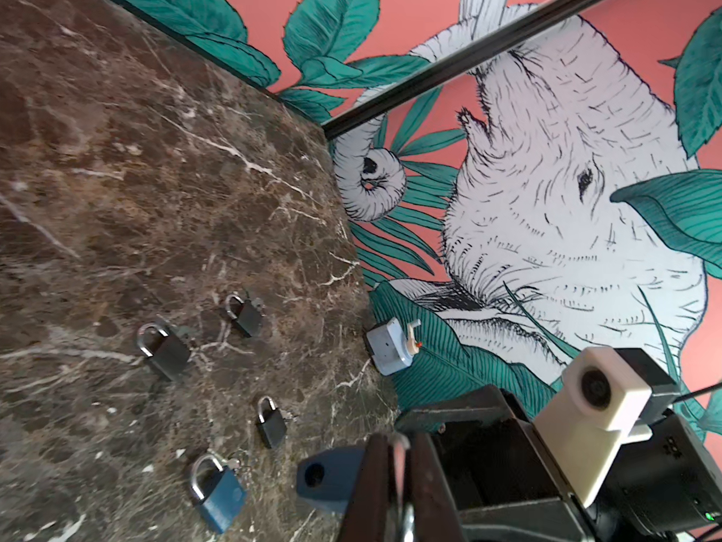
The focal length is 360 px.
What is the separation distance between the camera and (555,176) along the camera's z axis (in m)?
0.670

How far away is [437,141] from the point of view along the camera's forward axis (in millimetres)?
772

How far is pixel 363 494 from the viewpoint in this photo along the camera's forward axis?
0.075 metres

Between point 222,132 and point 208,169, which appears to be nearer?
point 208,169

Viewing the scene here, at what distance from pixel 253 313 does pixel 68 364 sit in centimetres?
18.2

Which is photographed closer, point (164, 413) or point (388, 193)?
point (164, 413)

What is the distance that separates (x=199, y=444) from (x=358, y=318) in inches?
14.73

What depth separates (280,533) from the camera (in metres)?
0.419

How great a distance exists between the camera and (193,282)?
40.7 centimetres

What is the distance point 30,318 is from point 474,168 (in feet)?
2.299

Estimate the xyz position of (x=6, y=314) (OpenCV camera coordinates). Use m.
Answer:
(-0.238, 0.026, 0.272)

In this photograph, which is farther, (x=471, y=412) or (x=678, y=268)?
(x=678, y=268)

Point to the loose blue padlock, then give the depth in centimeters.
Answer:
(216, 496), 35.2 centimeters

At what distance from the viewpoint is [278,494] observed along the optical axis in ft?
1.409

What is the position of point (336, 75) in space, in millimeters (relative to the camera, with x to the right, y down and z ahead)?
(-46, -367, 705)

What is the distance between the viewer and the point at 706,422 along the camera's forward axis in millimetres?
584

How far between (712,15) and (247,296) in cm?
87.8

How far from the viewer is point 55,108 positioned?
331 millimetres
